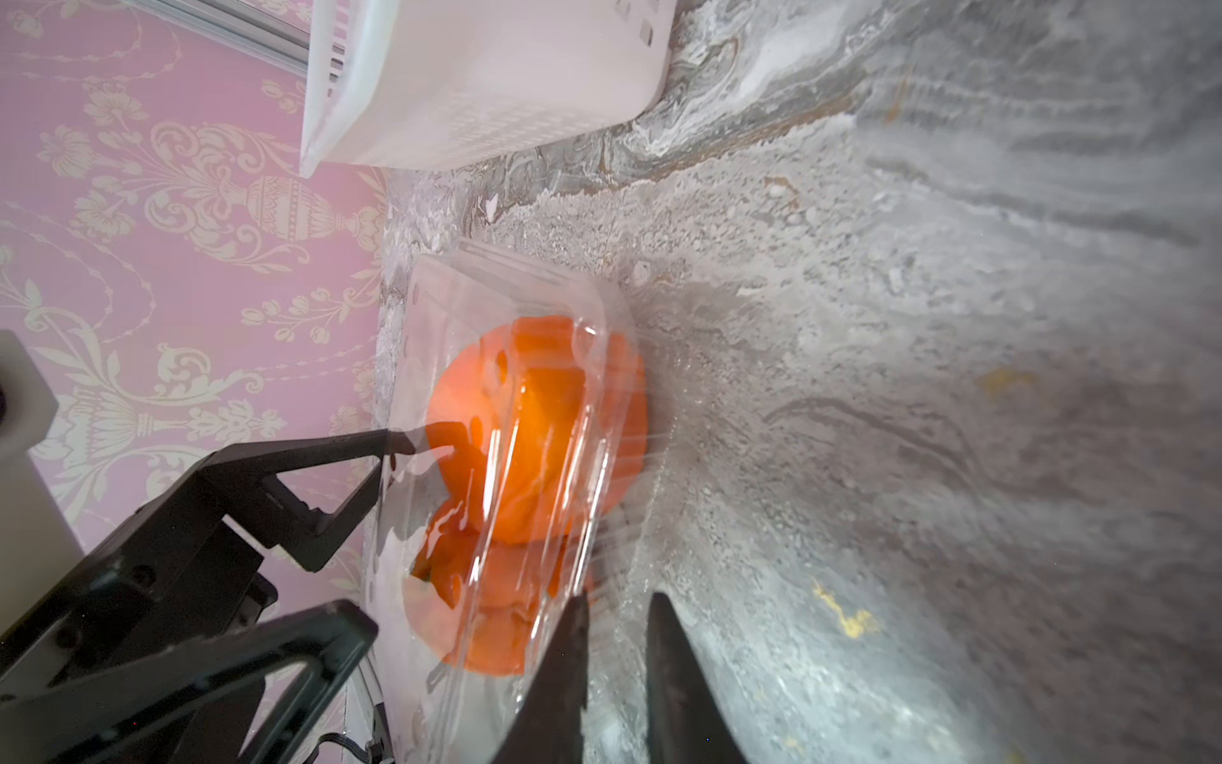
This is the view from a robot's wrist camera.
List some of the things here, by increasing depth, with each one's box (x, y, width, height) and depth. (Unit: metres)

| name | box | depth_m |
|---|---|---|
| white plastic basket | [300, 0, 376, 177] | 0.118 |
| orange object | [426, 316, 222, 228] | 0.129 |

